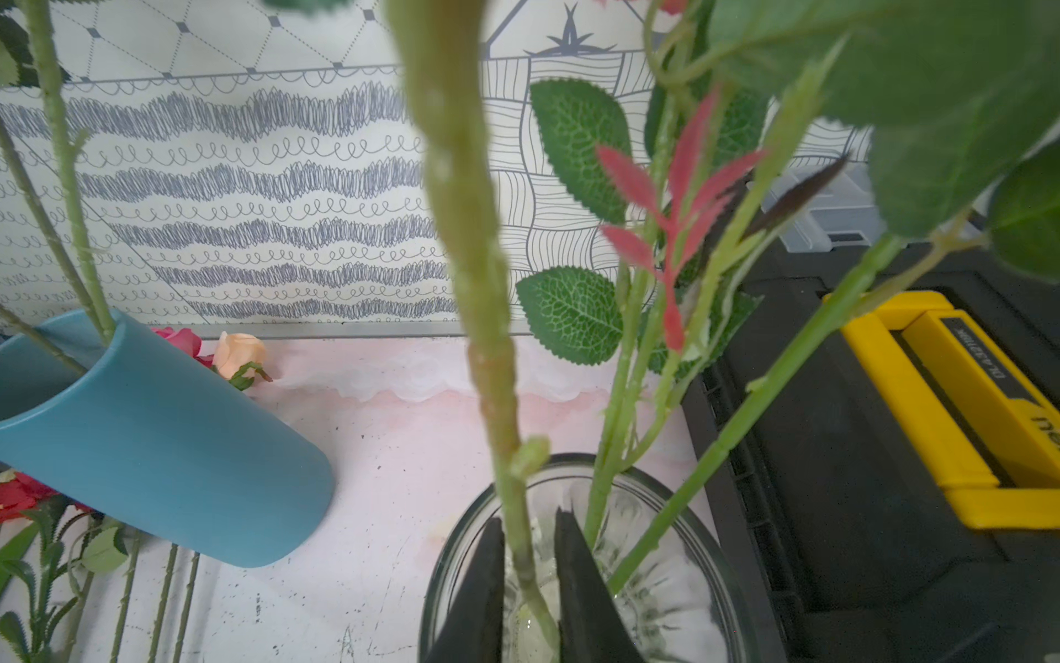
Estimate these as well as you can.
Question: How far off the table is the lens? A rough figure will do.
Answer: It's 0.35 meters up.

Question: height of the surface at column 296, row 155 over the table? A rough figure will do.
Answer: Its height is 0.20 meters.

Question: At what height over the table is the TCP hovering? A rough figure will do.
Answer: I'd estimate 0.25 meters.

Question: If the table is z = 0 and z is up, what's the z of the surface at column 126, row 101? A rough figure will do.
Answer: It's 0.24 meters up.

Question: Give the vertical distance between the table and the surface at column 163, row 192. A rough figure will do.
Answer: It's 0.17 meters up.

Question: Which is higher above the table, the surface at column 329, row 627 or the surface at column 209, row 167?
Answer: It's the surface at column 209, row 167.

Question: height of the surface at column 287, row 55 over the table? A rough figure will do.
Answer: Its height is 0.27 meters.

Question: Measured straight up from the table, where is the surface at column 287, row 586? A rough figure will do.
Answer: Its height is 0.00 meters.

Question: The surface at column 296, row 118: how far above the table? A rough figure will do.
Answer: It's 0.23 meters up.

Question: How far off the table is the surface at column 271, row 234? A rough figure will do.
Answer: It's 0.12 meters up.

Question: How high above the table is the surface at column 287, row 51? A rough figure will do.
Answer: It's 0.27 meters up.

